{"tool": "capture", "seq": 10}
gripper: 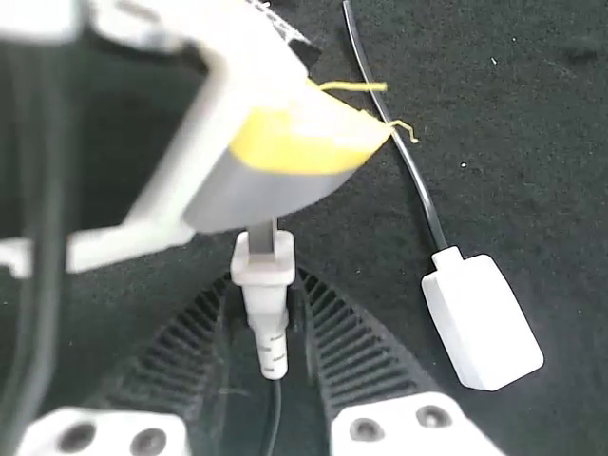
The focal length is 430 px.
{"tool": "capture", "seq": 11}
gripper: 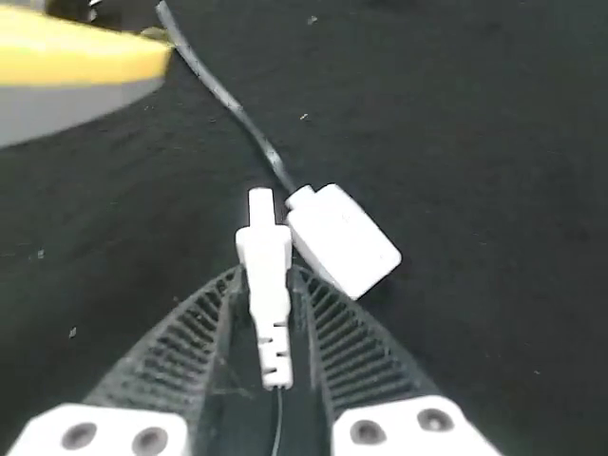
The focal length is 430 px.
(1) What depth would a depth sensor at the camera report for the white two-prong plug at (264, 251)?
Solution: 12.1 cm
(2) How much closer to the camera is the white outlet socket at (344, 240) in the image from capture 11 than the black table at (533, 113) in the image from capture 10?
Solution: 3.4 cm
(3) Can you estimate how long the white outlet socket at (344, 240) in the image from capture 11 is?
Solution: 5.6 cm
